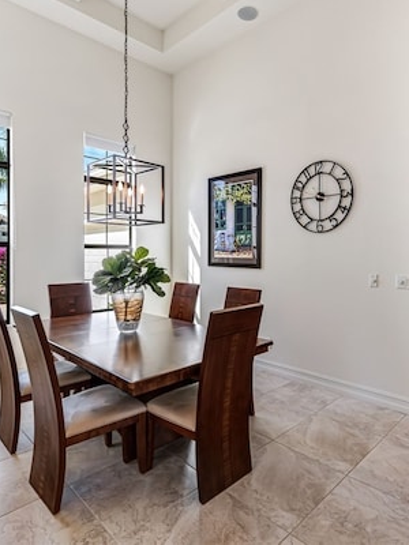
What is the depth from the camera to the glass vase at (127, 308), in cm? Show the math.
Edges: (127, 289), (127, 333)
Actual size across the view ≈ 33.0 cm
Size in the image = 333 − 289 = 44 px
Focal length ≈ 360 px
Depth = focal length × actual size ÷ size in the image = 360 × 33.0 ÷ 44 = 270.0 cm
